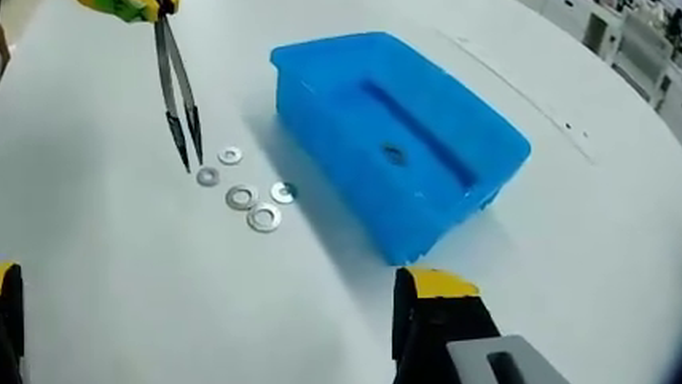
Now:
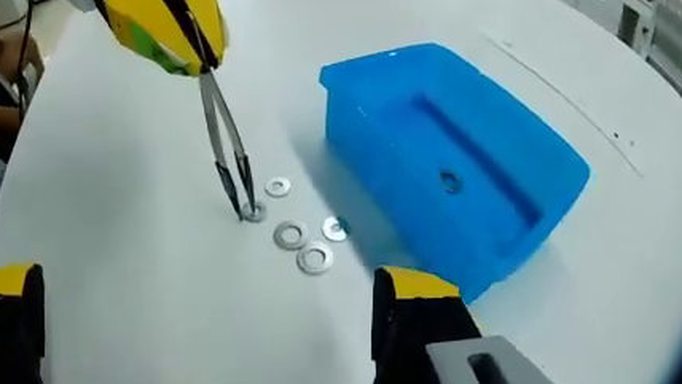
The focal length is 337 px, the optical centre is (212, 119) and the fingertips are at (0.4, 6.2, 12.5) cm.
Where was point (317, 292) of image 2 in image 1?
[267, 250]
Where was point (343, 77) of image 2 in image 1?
[293, 58]
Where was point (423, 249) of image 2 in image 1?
[367, 212]
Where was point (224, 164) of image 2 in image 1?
[174, 114]
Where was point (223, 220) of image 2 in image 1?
[177, 186]
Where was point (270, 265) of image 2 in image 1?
[222, 226]
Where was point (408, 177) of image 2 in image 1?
[354, 150]
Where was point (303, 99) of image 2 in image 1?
[256, 82]
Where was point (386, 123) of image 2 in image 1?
[334, 102]
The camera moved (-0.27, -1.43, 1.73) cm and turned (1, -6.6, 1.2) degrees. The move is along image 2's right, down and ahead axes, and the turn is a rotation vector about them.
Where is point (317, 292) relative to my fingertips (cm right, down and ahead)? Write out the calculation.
In image 1: (267, 250)
Lens distortion: too large to triangulate
Estimated depth ≈ 14.8 cm
Right of the camera ≈ 5.3 cm
Down from the camera ≈ 8.7 cm
From the fingertips = (right, down, depth) - fingertips = (5.3, 8.7, 14.8) - (0.4, 6.2, 12.5) = (4.9, 2.5, 2.3) cm
If I closed now, would that point be between the fingertips? no
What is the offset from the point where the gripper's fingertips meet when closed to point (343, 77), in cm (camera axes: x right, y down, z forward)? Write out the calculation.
In image 1: (293, 58)
Lens distortion: small
Without the rotation = (293, 58) rotated by (-1, 6.6, -1.2) degrees = (334, 60)
Disparity in y = 60 - 77 = -17 px
Pixels from centre = 60 - 119 = -59 px
Depth = (focal length · move down - pixels from centre · move ahead) / disparity = (337 · (-1.43) - (-59) · 1.73) / (-17) = (-481.91 - (-102.07)) / (-17) = -379.84 / (-17) = 22.3 cm
Right of the camera ≈ 9.2 cm
Down from the camera ≈ -3.0 cm
From the fingertips = (right, down, depth) - fingertips = (9.2, -3.0, 22.3) - (0.4, 6.2, 12.5) = (8.8, -9.2, 9.8) cm
If I closed now, would that point be between the fingertips? no
